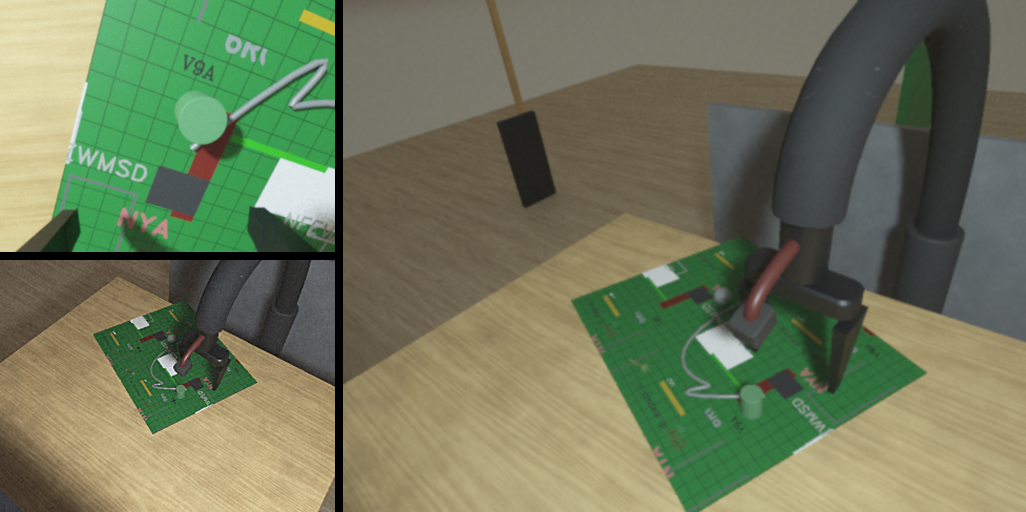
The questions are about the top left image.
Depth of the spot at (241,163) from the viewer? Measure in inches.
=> 6.9 inches
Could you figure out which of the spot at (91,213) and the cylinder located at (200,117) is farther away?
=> the spot at (91,213)
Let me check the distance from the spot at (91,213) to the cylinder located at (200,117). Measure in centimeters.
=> 10.6 centimeters
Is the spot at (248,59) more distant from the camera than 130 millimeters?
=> yes
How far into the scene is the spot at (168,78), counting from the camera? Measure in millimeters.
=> 159 millimeters
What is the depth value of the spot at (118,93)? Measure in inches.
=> 6.3 inches
